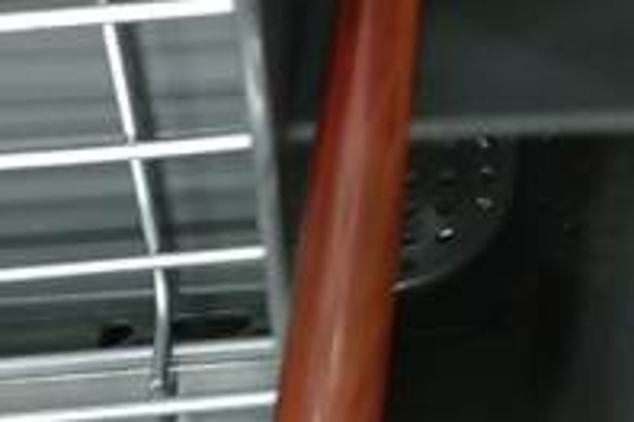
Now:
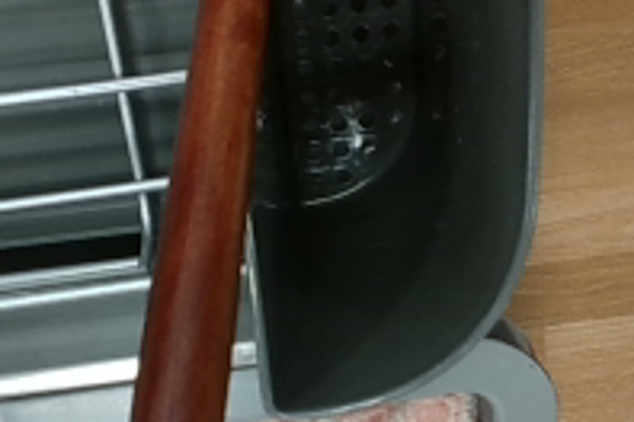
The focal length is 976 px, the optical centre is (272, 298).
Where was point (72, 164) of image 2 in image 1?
[70, 216]
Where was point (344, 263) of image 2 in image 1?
[407, 415]
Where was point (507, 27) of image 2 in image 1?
out of view
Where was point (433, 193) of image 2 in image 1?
[532, 358]
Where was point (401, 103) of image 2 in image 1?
[492, 189]
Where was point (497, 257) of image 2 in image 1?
out of view
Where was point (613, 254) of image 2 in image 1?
out of view
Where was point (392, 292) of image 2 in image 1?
out of view
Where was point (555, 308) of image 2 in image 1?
hidden
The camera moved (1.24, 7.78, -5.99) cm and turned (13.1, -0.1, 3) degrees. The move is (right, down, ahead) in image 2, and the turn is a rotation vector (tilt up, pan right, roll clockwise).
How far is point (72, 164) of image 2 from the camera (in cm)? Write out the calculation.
Same point in image 1: (70, 216)
Lens distortion: small
Without the rotation = (70, 216) rotated by (-13.1, 0.1, -3) degrees = (72, 451)
Shift in y = 451 - 164 = 287 px
Pixels from centre = 451 - 298 = 153 px
Depth = (focal length * move down - pixels from centre * move ahead) / shift = (976 * 7.78 - 153 * (-5.99)) / 287 = (7593.28 - (-916.47)) / 287 = 8509.75 / 287 = 29.7 cm
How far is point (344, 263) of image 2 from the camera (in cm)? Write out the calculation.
Same point in image 1: (407, 415)
Lens distortion: small
Without the rotation = (407, 415) rotated by (-13.1, 0.1, -3) degrees = (429, 644)
Shift in y = 644 - 263 = 381 px
Pixels from centre = 644 - 298 = 346 px
Depth = (focal length * move down - pixels from centre * move ahead) / shift = (976 * 7.78 - 346 * (-5.99)) / 381 = (7593.28 - (-2072.54)) / 381 = 9665.82 / 381 = 25.4 cm
